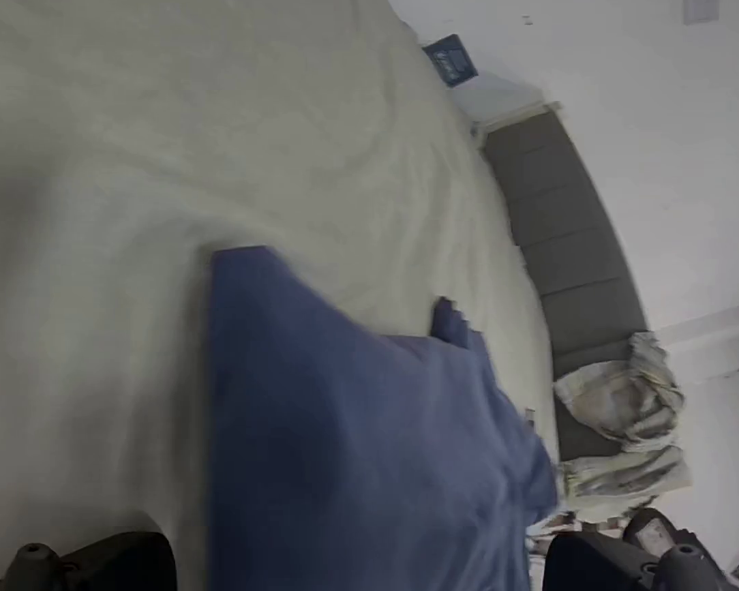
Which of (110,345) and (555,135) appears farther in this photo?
(555,135)

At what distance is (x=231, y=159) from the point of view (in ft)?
0.46

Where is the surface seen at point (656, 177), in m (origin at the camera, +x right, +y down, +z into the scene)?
(1.380, -0.623, 1.524)

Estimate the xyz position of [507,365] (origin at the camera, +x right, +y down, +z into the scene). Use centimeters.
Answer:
(20.0, 9.6, 53.2)

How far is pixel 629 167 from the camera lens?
1.48 meters

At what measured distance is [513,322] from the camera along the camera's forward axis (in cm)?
64.9

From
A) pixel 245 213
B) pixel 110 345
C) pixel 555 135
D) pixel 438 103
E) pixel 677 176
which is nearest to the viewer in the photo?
pixel 110 345

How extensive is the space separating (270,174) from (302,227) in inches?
1.08

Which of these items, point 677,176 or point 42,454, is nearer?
point 42,454

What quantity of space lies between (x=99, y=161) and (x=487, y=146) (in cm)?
126.7

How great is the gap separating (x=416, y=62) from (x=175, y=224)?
0.74 metres

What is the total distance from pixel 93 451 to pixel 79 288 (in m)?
0.04

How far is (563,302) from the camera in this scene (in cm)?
88.7

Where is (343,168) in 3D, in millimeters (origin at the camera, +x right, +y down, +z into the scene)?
(-15, -77, 226)

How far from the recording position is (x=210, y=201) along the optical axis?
0.12 metres

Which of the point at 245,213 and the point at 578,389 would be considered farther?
the point at 578,389

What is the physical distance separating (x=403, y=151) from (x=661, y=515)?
35.7cm

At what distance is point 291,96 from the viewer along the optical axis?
194 millimetres

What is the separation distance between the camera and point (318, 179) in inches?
7.66

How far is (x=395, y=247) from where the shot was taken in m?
0.26

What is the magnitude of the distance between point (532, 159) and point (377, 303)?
3.555 feet

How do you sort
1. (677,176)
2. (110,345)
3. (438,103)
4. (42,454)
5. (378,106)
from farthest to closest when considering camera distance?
(677,176), (438,103), (378,106), (110,345), (42,454)

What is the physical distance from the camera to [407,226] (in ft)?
0.97
